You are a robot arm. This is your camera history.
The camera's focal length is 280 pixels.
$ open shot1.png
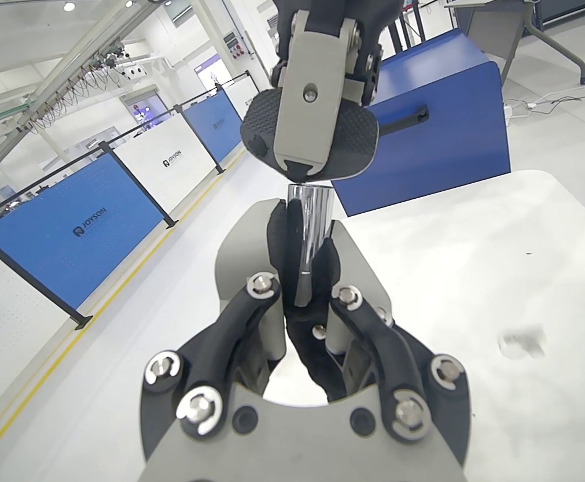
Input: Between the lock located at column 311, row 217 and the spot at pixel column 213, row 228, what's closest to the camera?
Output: Should be the lock located at column 311, row 217.
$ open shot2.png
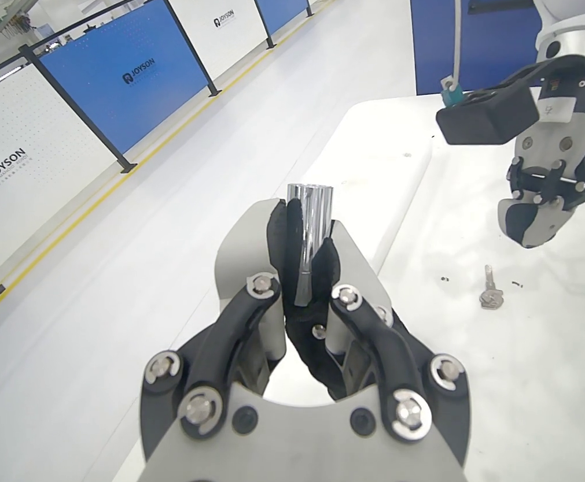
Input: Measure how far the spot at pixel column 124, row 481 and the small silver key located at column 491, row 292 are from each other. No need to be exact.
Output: Around 0.5 meters, point to point.
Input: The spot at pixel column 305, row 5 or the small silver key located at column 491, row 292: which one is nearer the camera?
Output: That would be the small silver key located at column 491, row 292.
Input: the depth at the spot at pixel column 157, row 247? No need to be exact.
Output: Depth: 1.7 meters.
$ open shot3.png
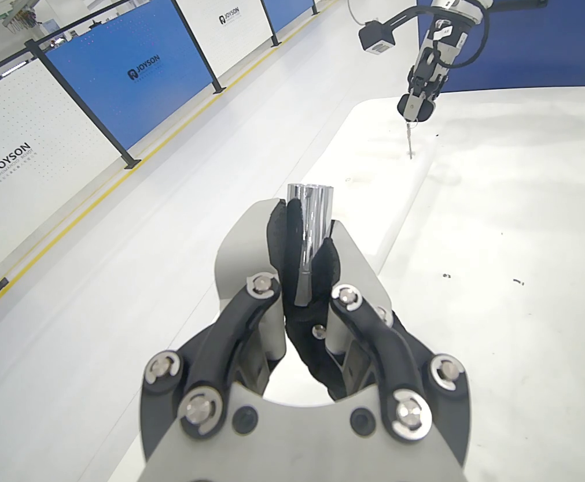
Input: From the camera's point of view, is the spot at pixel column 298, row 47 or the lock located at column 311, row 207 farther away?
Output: Probably the spot at pixel column 298, row 47.
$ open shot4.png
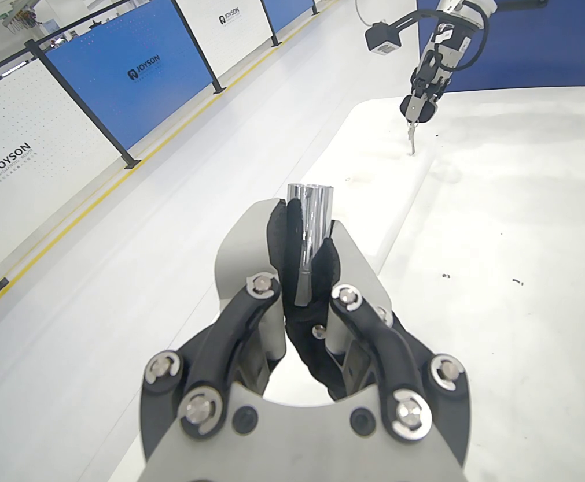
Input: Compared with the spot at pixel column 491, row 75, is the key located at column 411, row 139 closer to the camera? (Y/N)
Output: Y.
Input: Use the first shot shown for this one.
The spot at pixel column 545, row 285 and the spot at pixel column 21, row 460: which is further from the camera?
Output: Probably the spot at pixel column 21, row 460.
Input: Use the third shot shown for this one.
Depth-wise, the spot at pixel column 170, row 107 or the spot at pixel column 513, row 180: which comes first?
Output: The spot at pixel column 513, row 180 is closest.
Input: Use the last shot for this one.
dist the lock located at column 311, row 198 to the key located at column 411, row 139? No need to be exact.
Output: Close to 0.5 meters.
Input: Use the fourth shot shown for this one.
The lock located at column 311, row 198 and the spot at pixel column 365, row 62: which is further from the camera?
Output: The spot at pixel column 365, row 62, I'd say.
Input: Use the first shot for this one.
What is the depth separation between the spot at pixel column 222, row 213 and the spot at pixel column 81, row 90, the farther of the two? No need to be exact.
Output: 1.6 meters more distance.
